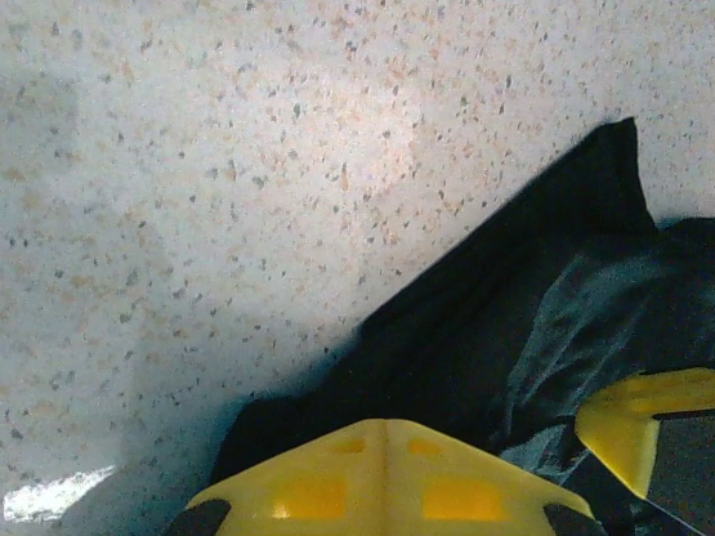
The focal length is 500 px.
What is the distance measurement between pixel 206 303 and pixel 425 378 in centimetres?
9.1

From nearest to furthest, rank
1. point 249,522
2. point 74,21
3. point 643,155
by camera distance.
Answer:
point 249,522
point 74,21
point 643,155

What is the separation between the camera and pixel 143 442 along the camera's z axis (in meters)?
0.157

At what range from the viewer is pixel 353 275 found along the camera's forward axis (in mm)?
186

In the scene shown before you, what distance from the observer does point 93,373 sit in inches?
5.71

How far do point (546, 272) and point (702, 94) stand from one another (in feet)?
0.620

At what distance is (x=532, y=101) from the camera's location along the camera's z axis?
0.217 meters

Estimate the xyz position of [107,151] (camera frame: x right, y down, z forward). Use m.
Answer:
(-0.066, -0.031, 0.135)

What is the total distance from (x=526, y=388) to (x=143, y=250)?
0.189 metres

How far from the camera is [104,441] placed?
0.496ft

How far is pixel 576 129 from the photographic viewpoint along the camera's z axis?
23.8 centimetres

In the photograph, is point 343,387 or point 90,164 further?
point 343,387

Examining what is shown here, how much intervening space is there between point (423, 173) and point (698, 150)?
0.230 meters

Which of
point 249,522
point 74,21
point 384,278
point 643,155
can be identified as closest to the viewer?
point 249,522

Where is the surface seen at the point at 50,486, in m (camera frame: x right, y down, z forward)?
(-0.087, 0.062, 0.146)

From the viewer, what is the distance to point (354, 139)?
0.174 metres

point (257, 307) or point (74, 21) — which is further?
point (257, 307)

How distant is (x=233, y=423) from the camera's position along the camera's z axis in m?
0.173

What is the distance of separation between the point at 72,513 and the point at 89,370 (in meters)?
0.044

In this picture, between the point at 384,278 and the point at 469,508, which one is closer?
the point at 469,508

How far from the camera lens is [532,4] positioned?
0.673 ft

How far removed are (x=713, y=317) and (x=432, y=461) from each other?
388 millimetres

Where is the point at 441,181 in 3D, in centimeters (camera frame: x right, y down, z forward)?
(3.4, -3.5, 19.9)
